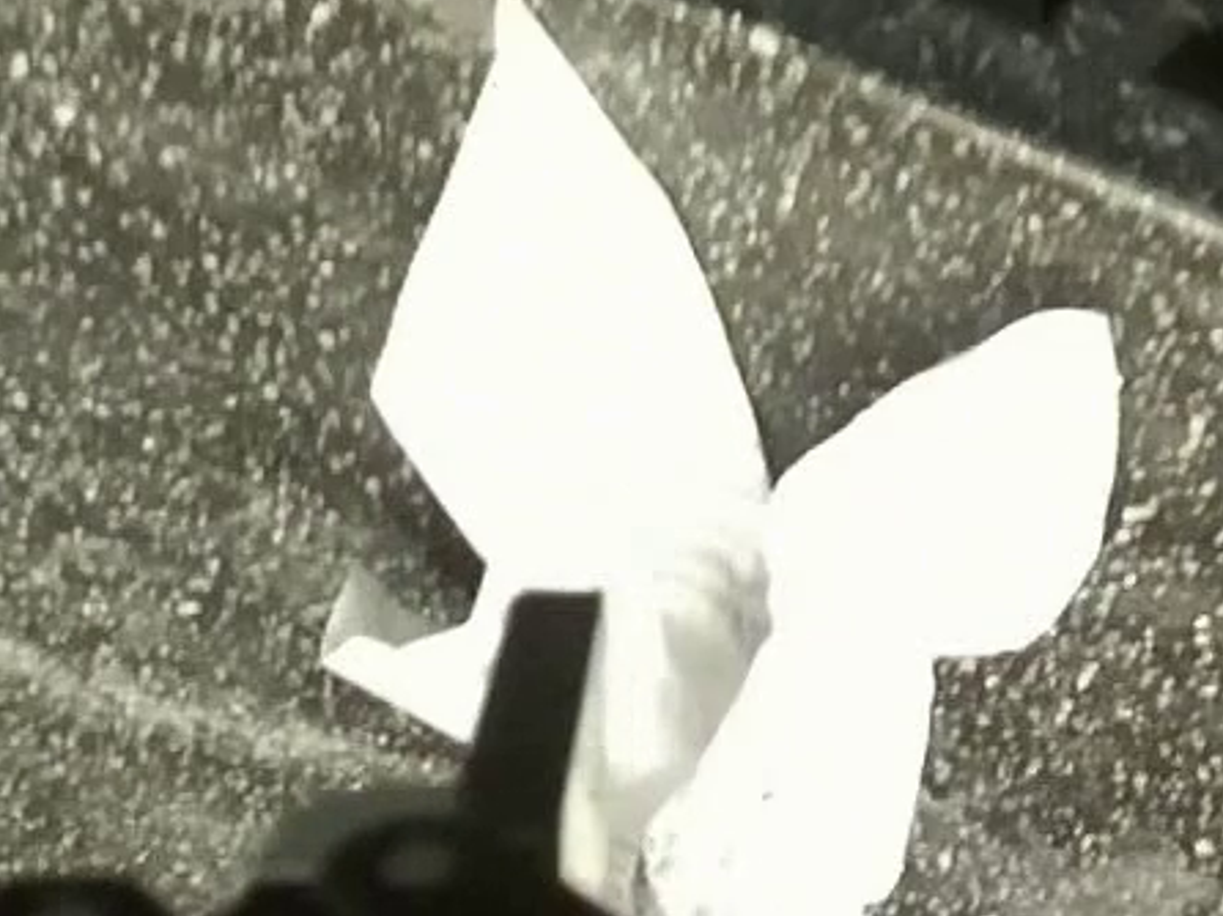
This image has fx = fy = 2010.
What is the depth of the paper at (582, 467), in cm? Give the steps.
Actual span ≈ 10.6 cm
Endpoints: (379, 361), (945, 658)
Apparent span = √((945 − 379)² + (658 − 361)²) = 639 px
Distance = focal length × actual span / apparent span = 2010 × 10.6 / 639 = 33.3 cm
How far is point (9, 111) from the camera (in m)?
0.336
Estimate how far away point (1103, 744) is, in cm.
38.8
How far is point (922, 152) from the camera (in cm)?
31.1
